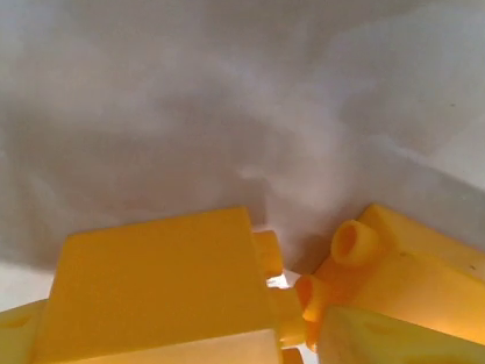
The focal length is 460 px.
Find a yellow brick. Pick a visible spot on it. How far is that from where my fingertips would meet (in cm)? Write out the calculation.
Where the fingertips would meet: at (198, 324), depth ~ 9.4 cm
Yellow brick: at (162, 299), depth ~ 7.5 cm
Forward = object depth - fingertip depth = 7.5 - 9.4 = -1.9 cm
Right of the fingertips ~ -0.6 cm
Down from the fingertips ~ -1.1 cm
Total distance = sqrt(forward**2 + right**2 + down**2) = sqrt((-1.9)**2 + (-0.6)**2 + (-1.1)**2) = 2.3 cm
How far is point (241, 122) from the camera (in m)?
0.086
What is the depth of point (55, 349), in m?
0.070
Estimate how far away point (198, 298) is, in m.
0.074
